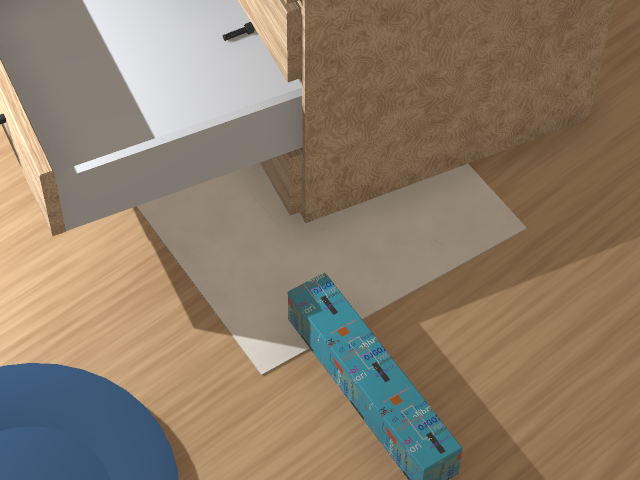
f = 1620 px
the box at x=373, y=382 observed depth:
4.3 feet
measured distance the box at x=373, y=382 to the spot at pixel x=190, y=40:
1.2 feet
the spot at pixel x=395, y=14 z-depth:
4.2 feet
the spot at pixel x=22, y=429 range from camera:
4.4 feet
